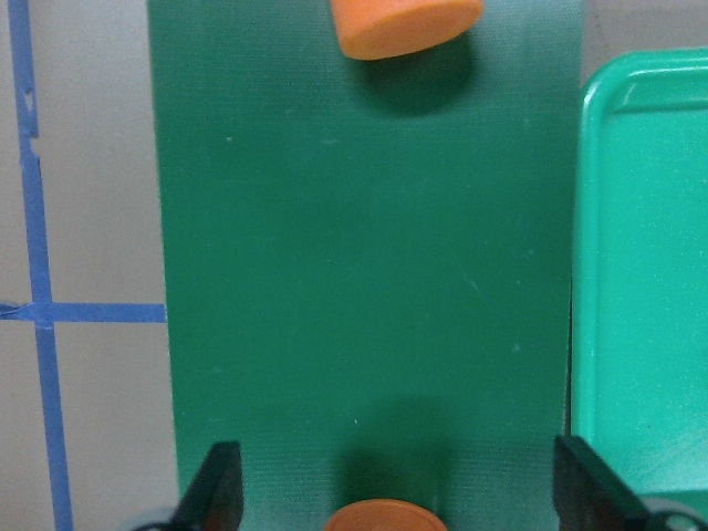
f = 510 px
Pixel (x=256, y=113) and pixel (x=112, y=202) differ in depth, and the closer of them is pixel (x=256, y=113).
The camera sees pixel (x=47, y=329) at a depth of 26.6 cm.
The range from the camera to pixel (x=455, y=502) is 20.2 cm.
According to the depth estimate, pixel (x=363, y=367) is 19.7 cm from the camera.
